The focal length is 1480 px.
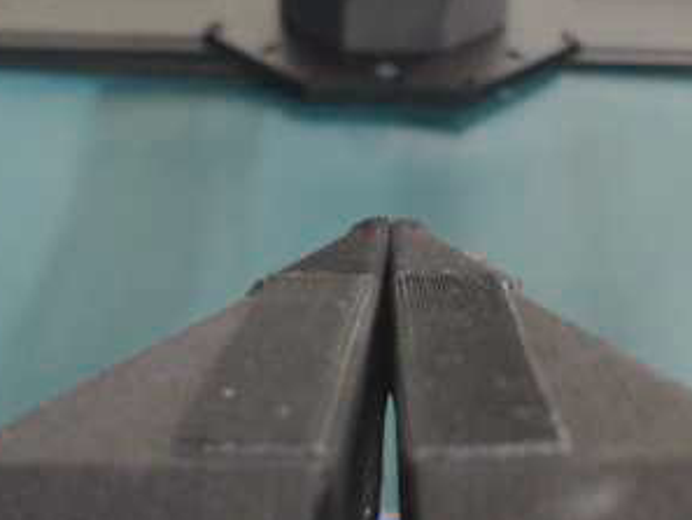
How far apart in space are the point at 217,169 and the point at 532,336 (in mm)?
564

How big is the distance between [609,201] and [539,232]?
41mm

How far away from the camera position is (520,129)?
2.231 ft

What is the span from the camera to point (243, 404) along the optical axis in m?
0.079

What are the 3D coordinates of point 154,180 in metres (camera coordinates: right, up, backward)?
(-0.082, 0.034, -0.640)

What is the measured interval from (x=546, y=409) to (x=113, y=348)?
0.479m

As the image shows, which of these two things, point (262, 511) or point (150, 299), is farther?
point (150, 299)

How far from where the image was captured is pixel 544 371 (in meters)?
0.082

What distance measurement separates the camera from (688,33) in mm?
770

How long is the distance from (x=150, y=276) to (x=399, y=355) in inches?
19.65

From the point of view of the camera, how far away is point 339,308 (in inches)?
3.81

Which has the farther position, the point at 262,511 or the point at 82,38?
the point at 82,38

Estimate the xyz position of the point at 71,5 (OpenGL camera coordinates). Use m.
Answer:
(-0.144, 0.133, -0.782)

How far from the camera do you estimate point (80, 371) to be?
533 millimetres

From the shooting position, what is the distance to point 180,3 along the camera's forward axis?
78.6cm

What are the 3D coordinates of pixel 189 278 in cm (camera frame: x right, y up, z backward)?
(-6.0, -0.7, -58.1)

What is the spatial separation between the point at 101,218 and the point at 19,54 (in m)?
0.149

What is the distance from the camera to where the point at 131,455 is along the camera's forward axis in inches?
2.78

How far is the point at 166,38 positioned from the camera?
73.1 centimetres

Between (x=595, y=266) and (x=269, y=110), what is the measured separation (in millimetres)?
183
